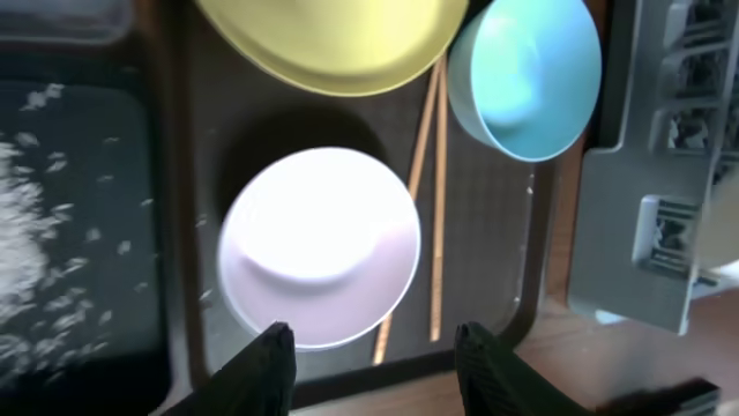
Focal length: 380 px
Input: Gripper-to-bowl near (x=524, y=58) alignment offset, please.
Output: right: 12.2 centimetres; up: 4.9 centimetres
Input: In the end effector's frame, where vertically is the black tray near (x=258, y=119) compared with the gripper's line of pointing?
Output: up: 2.0 centimetres
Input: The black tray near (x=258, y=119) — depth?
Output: 23.2 centimetres
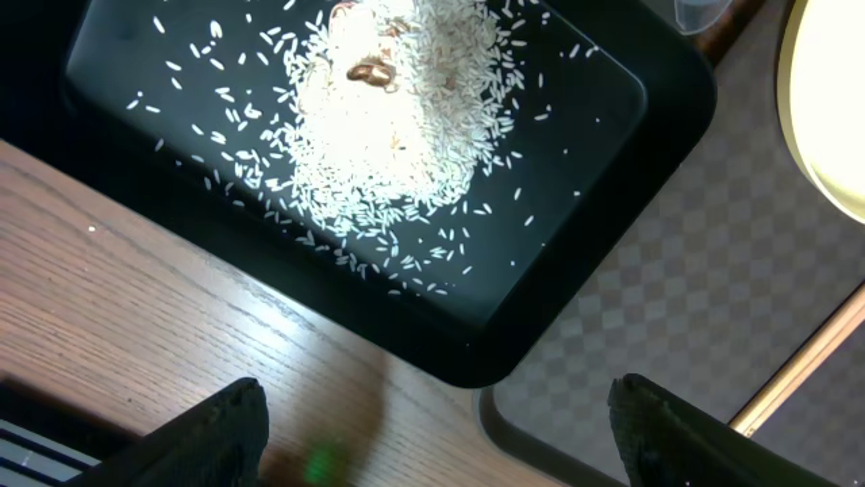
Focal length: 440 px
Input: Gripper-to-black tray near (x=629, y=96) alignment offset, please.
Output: right: 9.7 centimetres; up: 4.2 centimetres
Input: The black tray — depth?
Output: 21.9 centimetres
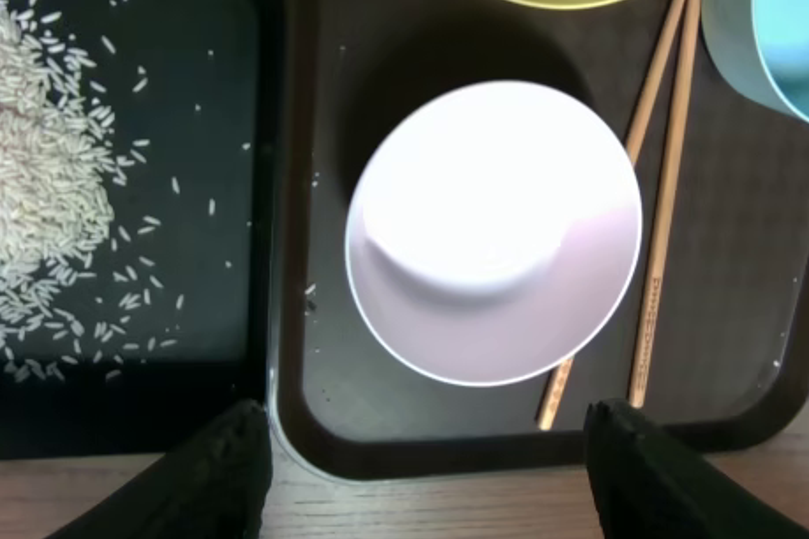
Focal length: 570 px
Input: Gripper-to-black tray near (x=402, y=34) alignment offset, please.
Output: left: 0.9 centimetres; up: 3.9 centimetres
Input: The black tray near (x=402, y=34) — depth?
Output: 23.7 centimetres
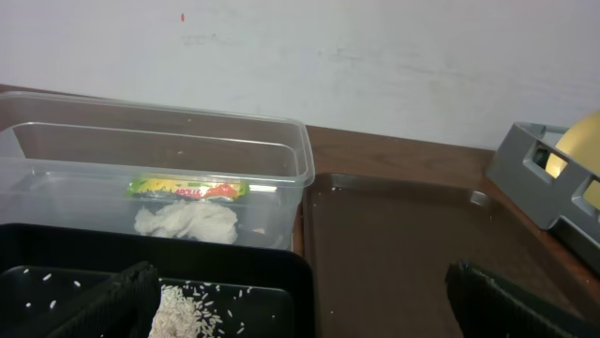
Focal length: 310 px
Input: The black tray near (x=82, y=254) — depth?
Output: 26.3 centimetres
